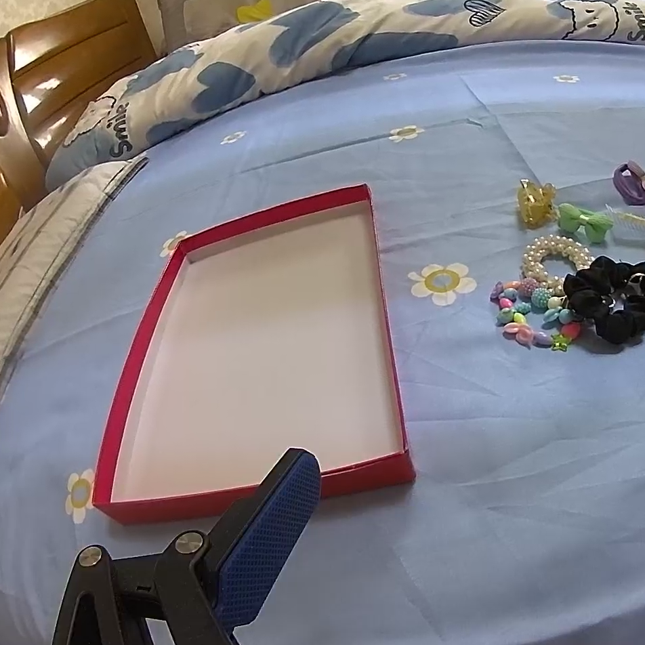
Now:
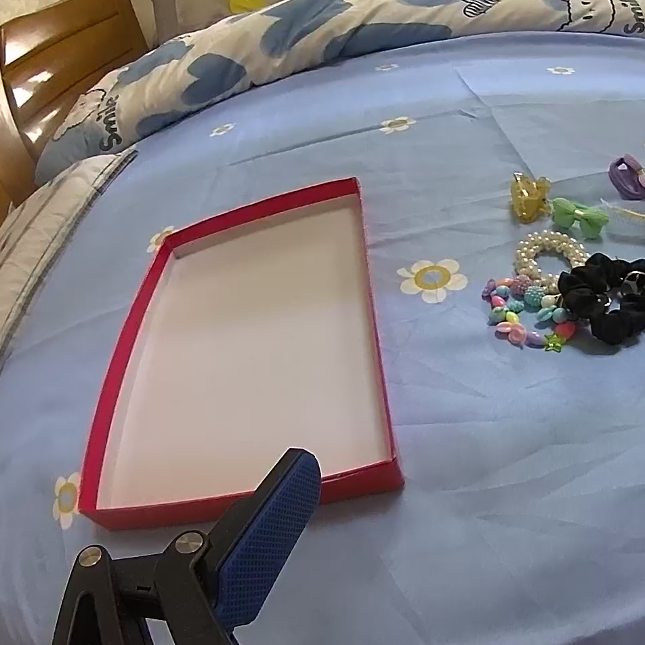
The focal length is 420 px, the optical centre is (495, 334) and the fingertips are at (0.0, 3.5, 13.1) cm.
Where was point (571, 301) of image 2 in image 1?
[576, 303]
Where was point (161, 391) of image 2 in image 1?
[176, 390]
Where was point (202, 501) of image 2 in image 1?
[216, 493]
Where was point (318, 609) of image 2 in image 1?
[329, 599]
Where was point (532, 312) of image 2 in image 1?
[539, 313]
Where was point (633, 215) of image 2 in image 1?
[637, 219]
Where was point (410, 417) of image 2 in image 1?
[421, 413]
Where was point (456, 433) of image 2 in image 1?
[466, 428]
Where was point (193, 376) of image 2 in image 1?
[208, 375]
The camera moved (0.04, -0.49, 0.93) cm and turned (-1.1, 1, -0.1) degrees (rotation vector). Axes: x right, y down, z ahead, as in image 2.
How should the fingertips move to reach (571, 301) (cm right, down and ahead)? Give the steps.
Match in image 1: (576, 303)
Lens distortion: small
With the camera's turn undone = (576, 303) rotated by (1.1, -1, 0.1) degrees = (569, 295)
Disparity in y = 295 - 301 = -6 px, too small to triangulate
Estimated depth ≈ 24.3 cm
Right of the camera = (x - centre x) × depth / focal length = (571 - 495) × 24.3 / 420 = 4.4 cm
Down from the camera = (y - centre y) × depth / focal length = (301 - 334) × 24.3 / 420 = -1.9 cm
Offset = (right, down, depth) - fingertips = (4.4, -1.9, 24.3) - (0.0, 3.5, 13.1) = (4.4, -5.4, 11.2) cm
Between the fingers? no
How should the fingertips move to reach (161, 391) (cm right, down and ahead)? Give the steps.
Match in image 1: (176, 390)
Lens distortion: too large to triangulate
Estimated depth ≈ 22.9 cm
Right of the camera ≈ -24.0 cm
Down from the camera ≈ 4.1 cm
Offset = (right, down, depth) - fingertips = (-24.0, 4.1, 22.9) - (0.0, 3.5, 13.1) = (-24.0, 0.6, 9.8) cm
Between the fingers? no
